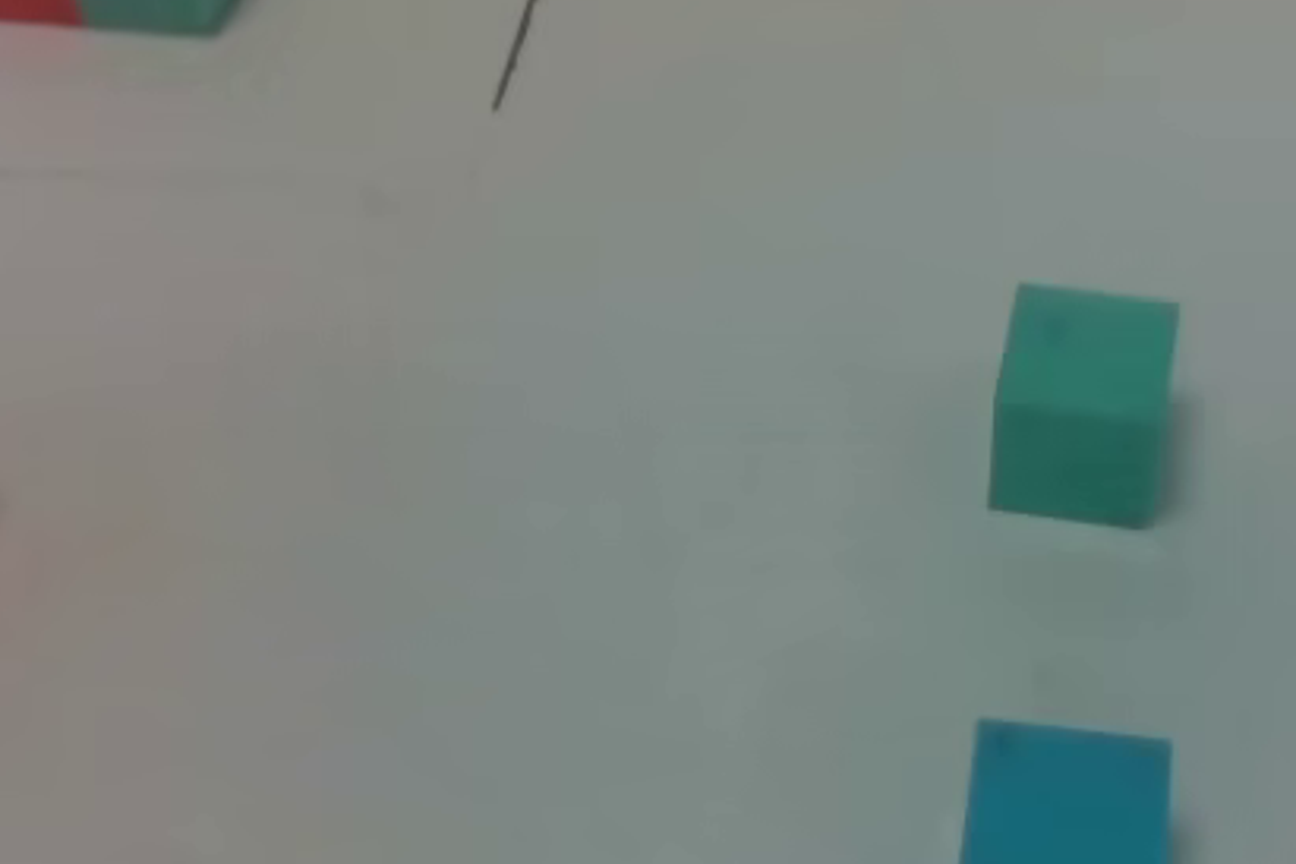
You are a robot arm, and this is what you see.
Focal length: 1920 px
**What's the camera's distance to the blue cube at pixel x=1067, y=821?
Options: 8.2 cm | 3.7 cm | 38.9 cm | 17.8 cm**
38.9 cm

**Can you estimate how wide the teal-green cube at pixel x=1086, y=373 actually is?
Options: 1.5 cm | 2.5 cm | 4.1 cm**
4.1 cm

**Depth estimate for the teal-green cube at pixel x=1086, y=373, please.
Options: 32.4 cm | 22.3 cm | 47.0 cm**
47.0 cm

